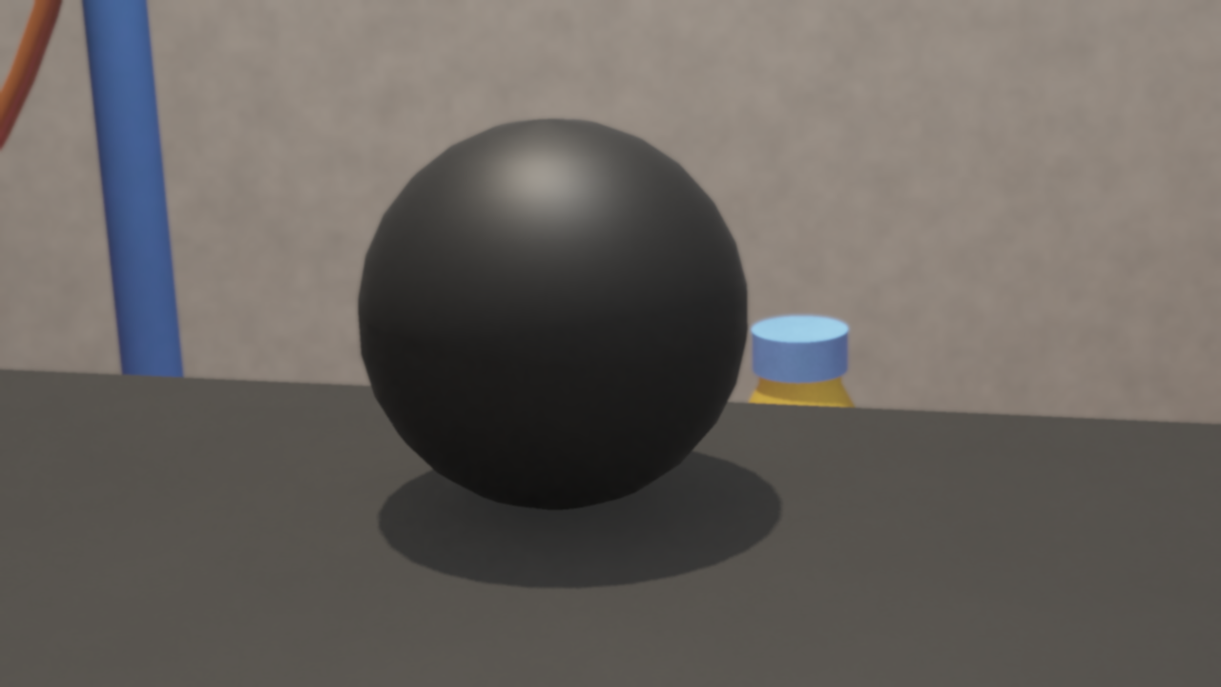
The spot at pixel [838, 391] from the ball at pixel [552, 313], distance? Answer in inches. Digits only. 12.6
distance the spot at pixel [796, 399] and the spot at pixel [738, 394]
Answer in inches. Digits only. 101.9
Let me know the depth of the ball at pixel [552, 313]. Answer in inches. Digits only. 12.0
